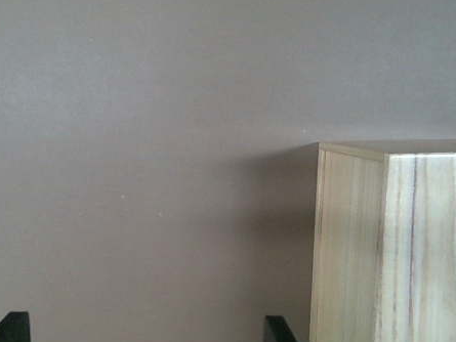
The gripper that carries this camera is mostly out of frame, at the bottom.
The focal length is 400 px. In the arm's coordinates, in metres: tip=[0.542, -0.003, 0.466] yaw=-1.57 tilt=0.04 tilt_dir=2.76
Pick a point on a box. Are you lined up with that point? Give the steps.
Box: pixel (405, 267)
Spot straight below the gripper: (170, 189)
Offset right in the image: about 0.259 m
Offset up in the image: about -0.063 m
Image right, in the arm's axes = (cos(yaw), sin(yaw)) = (cos(-1.57), sin(-1.57)) = (0.001, -1.000)
Image up, in the arm's axes = (-sin(yaw), cos(yaw)) = (1.000, 0.001)
Move = offset right * image right + offset up * image up = 0.259 * (0.001, -1.000) + (-0.063) * (1.000, 0.001) = (-0.063, -0.259) m
New position = tip + move = (0.542, -0.003) + (-0.063, -0.259) = (0.479, -0.262) m
Length of the move = sqrt((-0.063)^2 + (-0.259)^2) = 0.267 m
Lined up (within 0.02 m)? 0.267 >= 0.02, so no
